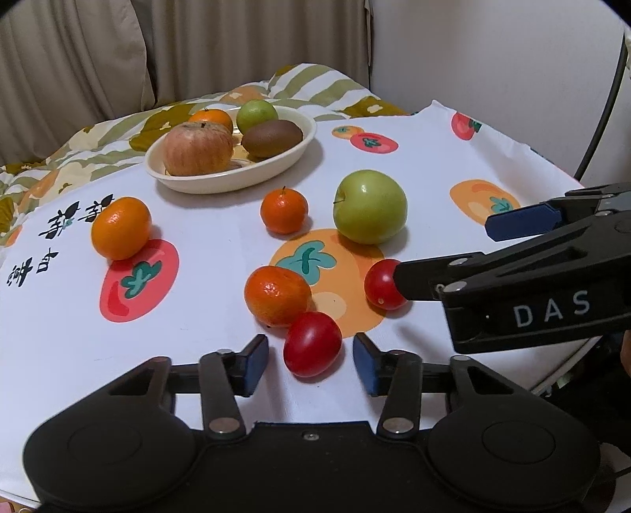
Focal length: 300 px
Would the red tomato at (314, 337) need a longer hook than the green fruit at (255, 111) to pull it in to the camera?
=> no
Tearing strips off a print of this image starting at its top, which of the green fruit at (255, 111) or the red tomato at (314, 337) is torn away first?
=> the green fruit
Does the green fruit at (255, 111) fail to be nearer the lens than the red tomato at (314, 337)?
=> yes
